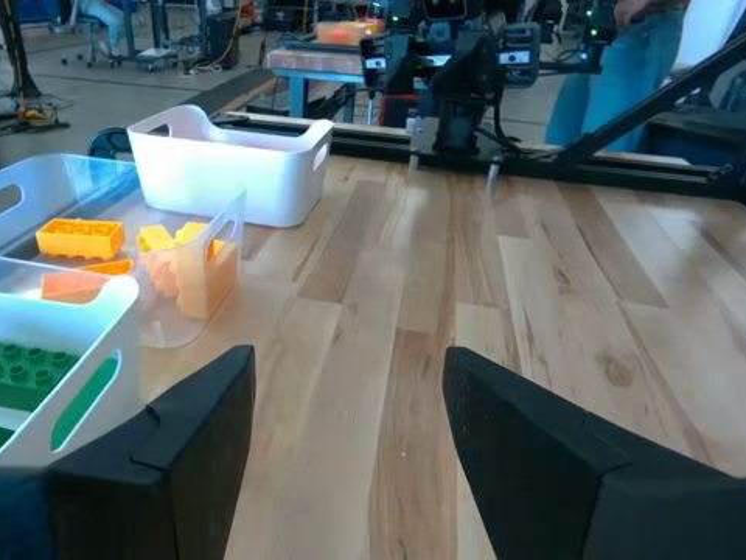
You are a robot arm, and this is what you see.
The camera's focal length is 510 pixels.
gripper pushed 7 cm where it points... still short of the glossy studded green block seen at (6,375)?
yes

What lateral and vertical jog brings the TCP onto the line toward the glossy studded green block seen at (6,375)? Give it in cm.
18.5 cm left and 9.1 cm down

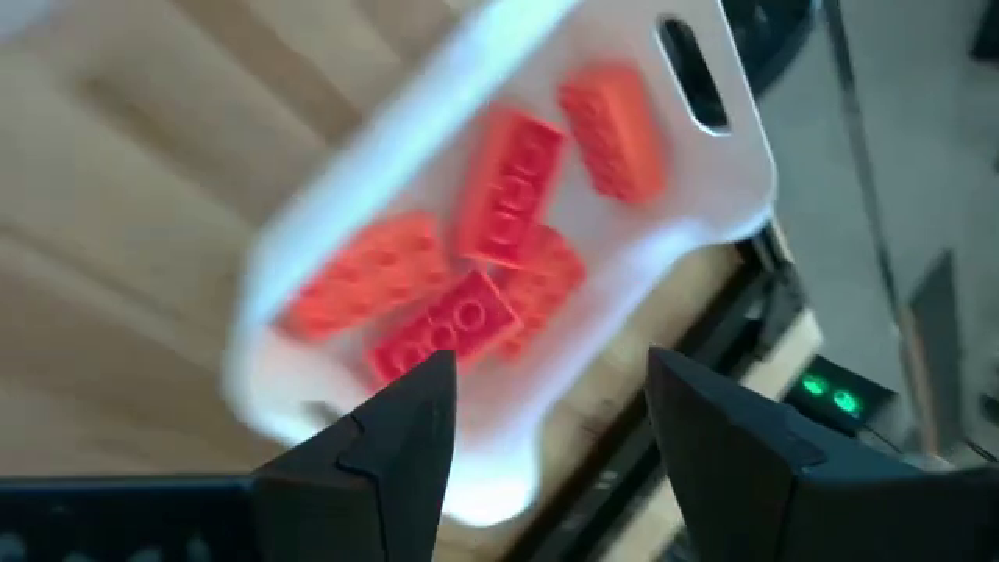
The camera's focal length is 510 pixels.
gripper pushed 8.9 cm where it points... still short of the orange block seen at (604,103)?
yes

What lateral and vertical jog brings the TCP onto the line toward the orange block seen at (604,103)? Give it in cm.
3.2 cm right and 5.2 cm up

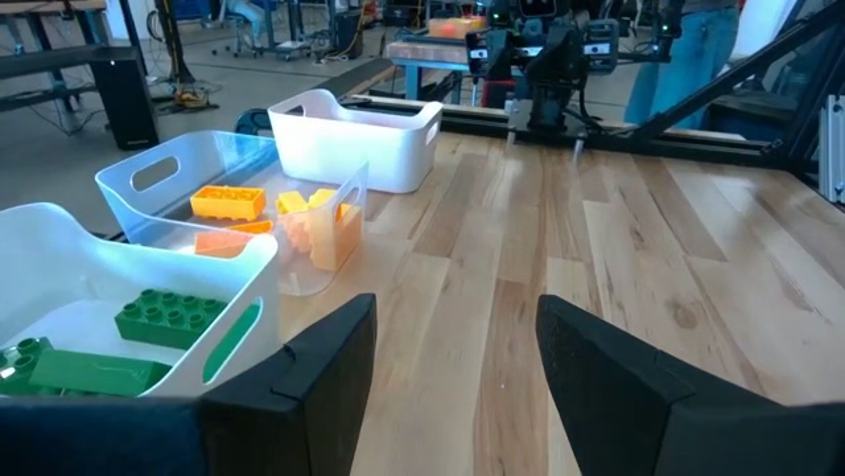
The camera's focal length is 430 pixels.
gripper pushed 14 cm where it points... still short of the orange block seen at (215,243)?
yes

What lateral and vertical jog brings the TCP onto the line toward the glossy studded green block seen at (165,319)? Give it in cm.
18.5 cm left and 9.1 cm down

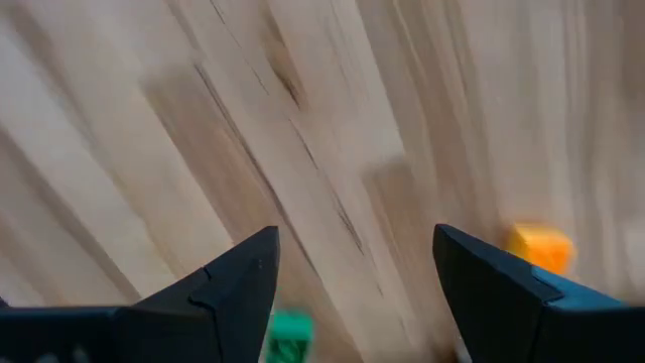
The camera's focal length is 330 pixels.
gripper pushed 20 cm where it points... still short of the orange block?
no

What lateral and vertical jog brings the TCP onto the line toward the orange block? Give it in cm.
13.8 cm right and 6.5 cm down

